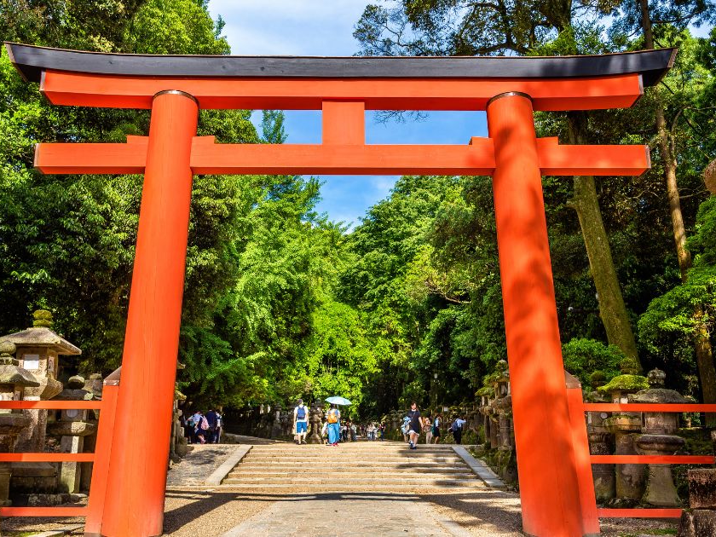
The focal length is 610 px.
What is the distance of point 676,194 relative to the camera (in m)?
13.0

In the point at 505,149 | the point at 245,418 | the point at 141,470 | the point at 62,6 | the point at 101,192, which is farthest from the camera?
the point at 245,418

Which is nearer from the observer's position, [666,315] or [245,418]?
[666,315]

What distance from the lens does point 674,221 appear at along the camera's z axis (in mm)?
12845

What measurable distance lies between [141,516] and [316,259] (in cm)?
1710

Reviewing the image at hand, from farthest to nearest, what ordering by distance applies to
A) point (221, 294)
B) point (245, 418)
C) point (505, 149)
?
point (245, 418) → point (221, 294) → point (505, 149)

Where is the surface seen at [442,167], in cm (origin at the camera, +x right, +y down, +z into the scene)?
(78, -93, 562)

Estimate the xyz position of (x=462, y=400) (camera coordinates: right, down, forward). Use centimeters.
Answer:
(405, 512, 2365)

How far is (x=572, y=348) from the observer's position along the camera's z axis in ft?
38.3

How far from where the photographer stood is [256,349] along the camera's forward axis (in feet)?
66.4

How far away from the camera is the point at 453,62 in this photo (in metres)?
5.88

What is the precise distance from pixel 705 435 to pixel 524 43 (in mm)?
9186

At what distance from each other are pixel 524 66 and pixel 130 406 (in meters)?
4.66

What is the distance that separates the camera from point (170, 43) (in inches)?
578

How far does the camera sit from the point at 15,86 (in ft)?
48.0

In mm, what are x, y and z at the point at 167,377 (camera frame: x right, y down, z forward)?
(-1563, 891, 4924)

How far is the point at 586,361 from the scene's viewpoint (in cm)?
1129

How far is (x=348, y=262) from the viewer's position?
2981cm

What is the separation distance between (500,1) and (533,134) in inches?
391

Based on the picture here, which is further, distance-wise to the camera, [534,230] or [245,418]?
[245,418]

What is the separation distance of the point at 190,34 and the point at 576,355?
12.8m

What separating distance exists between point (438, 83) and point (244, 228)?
13659 millimetres

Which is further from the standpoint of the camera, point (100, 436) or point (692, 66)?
point (692, 66)
